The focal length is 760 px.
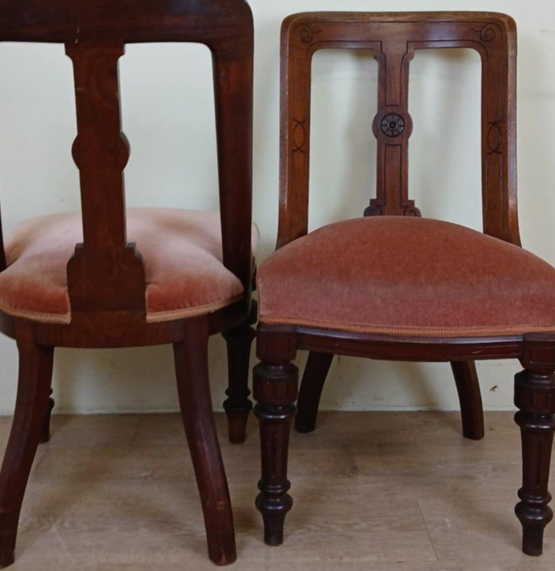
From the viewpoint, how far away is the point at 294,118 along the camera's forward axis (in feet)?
4.72

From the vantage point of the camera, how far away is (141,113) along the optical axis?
5.25 ft

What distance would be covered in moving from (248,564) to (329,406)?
630 mm

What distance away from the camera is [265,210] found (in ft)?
5.49

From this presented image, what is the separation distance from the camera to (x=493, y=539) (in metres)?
1.27

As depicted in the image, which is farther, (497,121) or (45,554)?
(497,121)

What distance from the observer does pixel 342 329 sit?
1134mm

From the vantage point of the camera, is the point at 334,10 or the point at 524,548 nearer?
the point at 524,548

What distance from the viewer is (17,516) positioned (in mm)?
1181

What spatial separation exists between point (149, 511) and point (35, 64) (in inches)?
36.4

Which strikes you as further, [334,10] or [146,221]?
[334,10]

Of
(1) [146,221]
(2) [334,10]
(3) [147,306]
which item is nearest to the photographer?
(3) [147,306]

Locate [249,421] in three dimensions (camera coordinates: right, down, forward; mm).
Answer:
(-62, 305, 1713)

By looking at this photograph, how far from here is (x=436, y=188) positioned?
1.67 metres

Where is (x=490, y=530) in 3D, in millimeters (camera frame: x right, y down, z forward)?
(359, 414, 1296)

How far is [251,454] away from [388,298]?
23.6 inches

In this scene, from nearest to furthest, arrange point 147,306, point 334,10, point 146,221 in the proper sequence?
point 147,306 → point 146,221 → point 334,10

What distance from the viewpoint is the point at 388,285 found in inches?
43.4

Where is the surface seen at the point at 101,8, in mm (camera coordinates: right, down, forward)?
(-212, -334, 911)

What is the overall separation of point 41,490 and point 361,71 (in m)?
1.05

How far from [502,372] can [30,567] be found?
3.64 feet

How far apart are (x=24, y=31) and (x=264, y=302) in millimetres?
495

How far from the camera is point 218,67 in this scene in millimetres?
984
